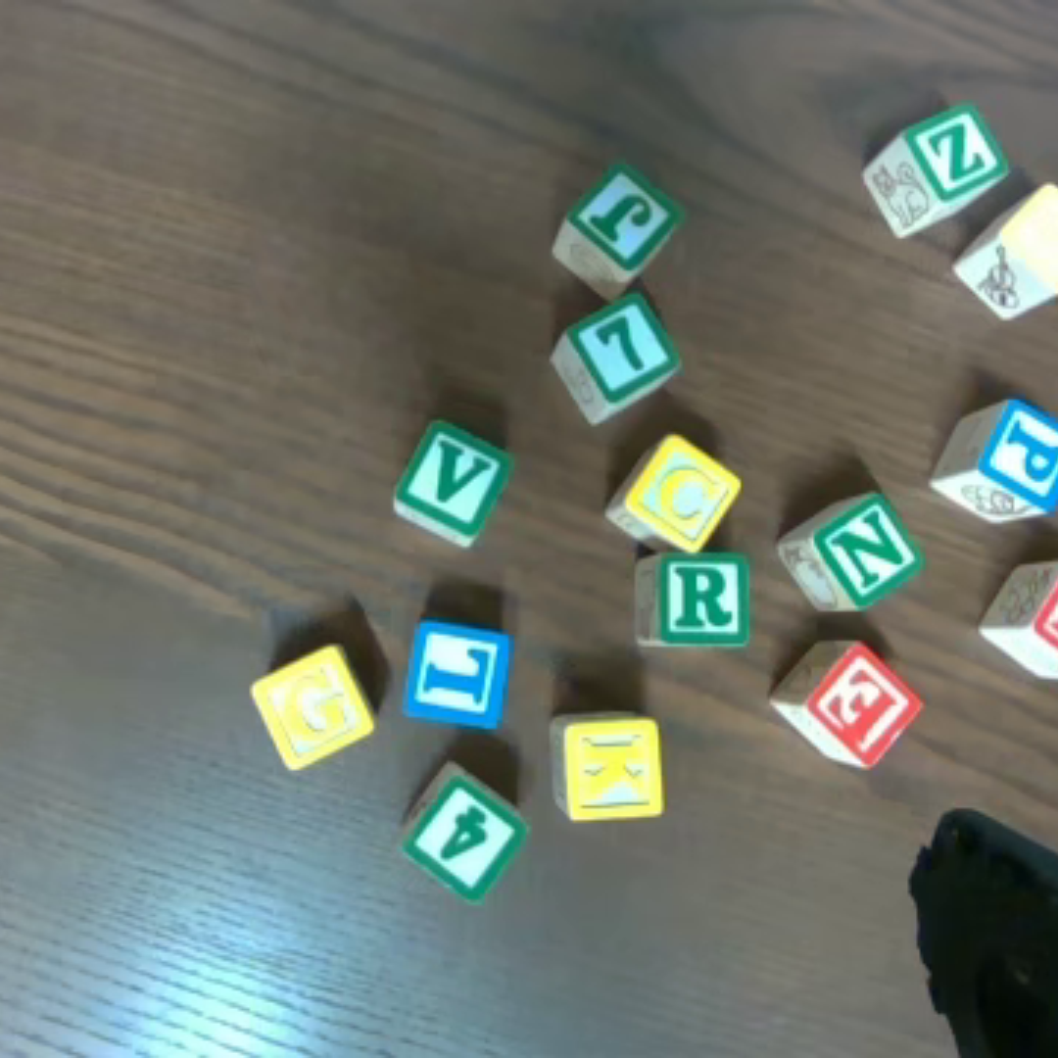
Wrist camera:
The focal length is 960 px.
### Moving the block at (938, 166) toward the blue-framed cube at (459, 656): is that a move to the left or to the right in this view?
left

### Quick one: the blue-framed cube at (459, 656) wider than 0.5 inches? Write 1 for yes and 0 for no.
1

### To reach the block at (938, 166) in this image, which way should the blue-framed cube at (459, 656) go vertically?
up

